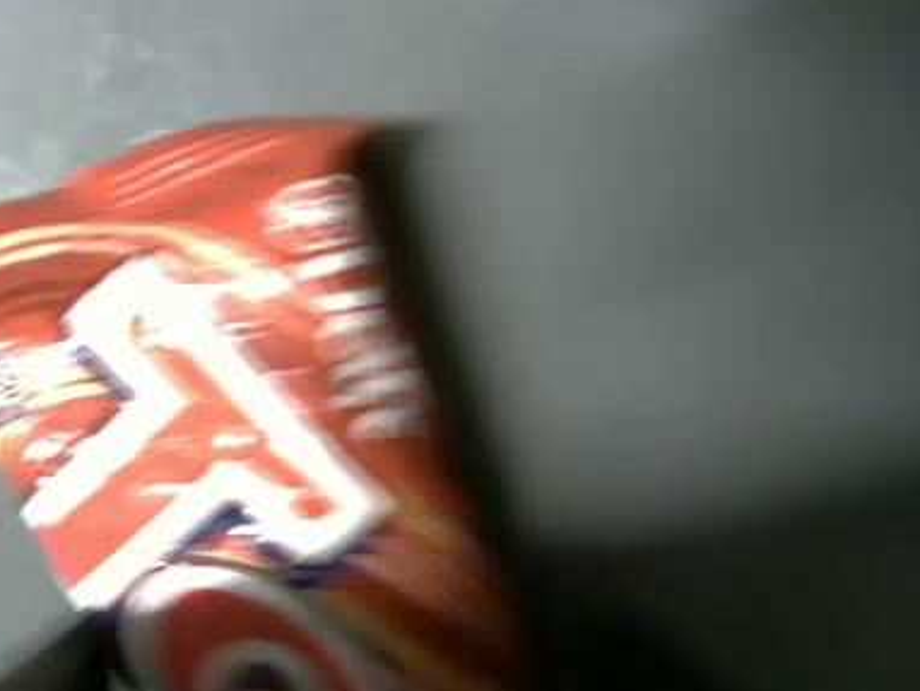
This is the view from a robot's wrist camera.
Relative to the gripper's current aim, how far over and up or down is the snack bag at x=145, y=309? Answer in mm.
19 millimeters left / 45 millimeters up
